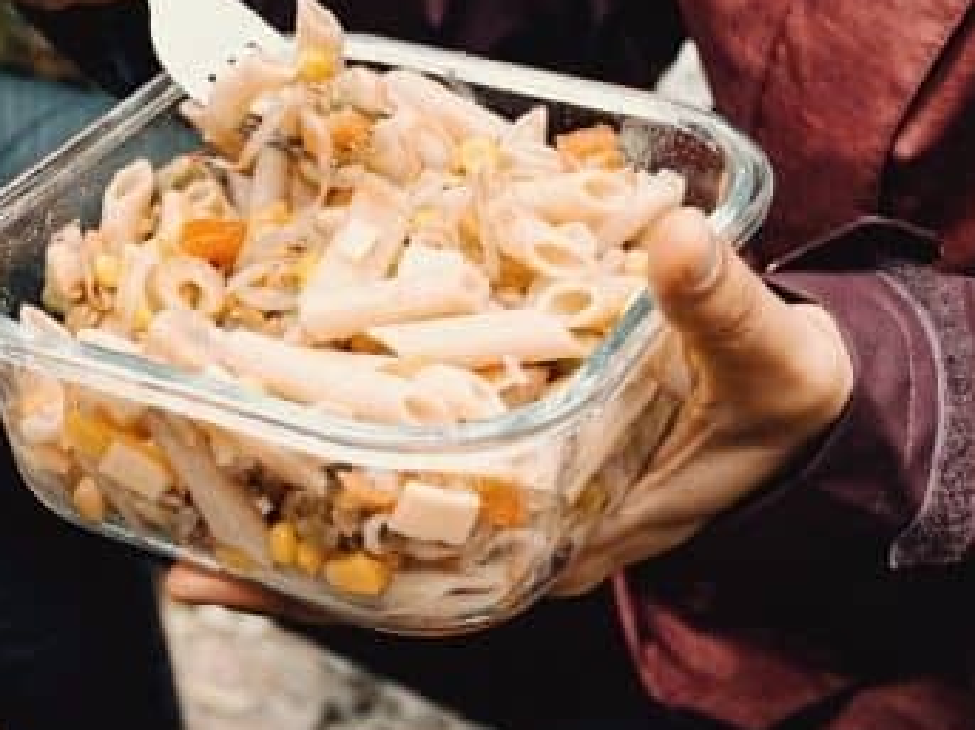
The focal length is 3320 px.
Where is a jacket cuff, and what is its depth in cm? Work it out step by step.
Position in the image: (885, 410)
Edges: (885, 560), (893, 222)
Span in pixels = sqrt((893 - 885)^2 + (560 - 222)^2) = 338 px
True span ≈ 7.5 cm
Distance from the camera = focal length * true span / span in pixels = 3320 * 7.5 / 338 = 73.7 cm
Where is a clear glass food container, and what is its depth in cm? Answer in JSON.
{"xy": [308, 453], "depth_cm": 68.6}
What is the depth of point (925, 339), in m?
0.74
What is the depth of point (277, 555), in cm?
71.3
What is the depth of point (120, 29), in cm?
91.3
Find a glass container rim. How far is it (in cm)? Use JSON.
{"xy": [297, 416], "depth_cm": 68.3}
